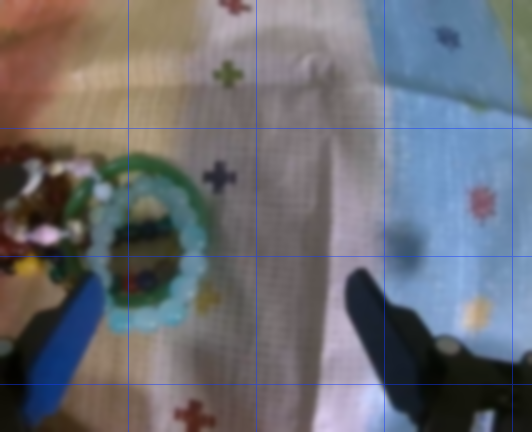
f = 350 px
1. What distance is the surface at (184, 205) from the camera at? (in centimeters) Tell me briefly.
I'd say 14.9 centimeters.
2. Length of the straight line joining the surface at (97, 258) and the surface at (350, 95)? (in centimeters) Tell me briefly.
~14.4 centimeters
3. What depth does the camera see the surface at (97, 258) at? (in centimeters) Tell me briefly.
It's 14.1 centimeters away.
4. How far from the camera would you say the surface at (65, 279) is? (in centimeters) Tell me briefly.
Depth: 15.2 centimeters.
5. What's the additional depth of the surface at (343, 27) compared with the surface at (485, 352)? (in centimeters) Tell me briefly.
Around 4.1 centimeters deeper.
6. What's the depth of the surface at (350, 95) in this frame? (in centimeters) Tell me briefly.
About 16.5 centimeters.
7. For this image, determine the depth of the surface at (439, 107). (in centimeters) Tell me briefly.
It's 16.4 centimeters away.
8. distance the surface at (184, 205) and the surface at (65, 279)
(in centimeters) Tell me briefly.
The distance is about 7.4 centimeters.
